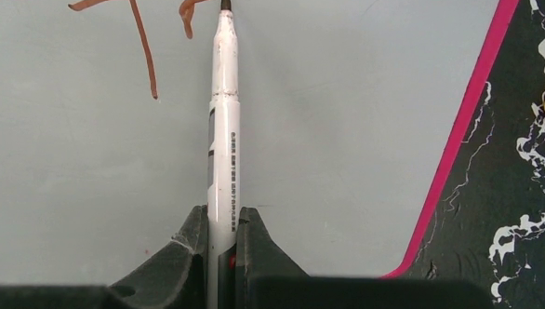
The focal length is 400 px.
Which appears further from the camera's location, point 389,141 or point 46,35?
point 389,141

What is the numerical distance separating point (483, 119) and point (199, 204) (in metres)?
0.228

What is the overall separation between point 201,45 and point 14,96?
0.252ft

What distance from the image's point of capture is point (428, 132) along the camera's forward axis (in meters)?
0.175

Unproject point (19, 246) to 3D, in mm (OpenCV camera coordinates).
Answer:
(-145, 52, 220)

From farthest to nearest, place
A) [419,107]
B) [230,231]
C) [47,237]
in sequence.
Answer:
[47,237] → [419,107] → [230,231]

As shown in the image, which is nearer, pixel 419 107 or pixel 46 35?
pixel 46 35

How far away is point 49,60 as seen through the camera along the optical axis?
5.53 inches

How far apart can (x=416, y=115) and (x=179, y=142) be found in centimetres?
9.8

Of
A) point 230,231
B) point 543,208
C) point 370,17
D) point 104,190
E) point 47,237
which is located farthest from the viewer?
point 543,208

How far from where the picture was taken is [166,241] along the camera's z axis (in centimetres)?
22.1

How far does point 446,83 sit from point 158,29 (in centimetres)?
10.8

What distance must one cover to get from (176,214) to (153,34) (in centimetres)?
9.9

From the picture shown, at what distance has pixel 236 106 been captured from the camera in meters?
0.128

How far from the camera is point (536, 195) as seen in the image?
0.301 metres

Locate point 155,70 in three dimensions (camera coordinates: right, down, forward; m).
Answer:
(-0.043, -0.031, 0.146)

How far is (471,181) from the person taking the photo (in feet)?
0.989

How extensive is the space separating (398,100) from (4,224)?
0.206 m

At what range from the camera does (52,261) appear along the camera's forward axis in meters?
0.232

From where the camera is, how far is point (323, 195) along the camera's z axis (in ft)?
0.651

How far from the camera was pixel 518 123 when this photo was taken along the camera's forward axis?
31.0cm

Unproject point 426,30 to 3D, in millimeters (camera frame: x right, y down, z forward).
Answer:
(52, -42, 143)

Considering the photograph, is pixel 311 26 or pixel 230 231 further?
pixel 311 26
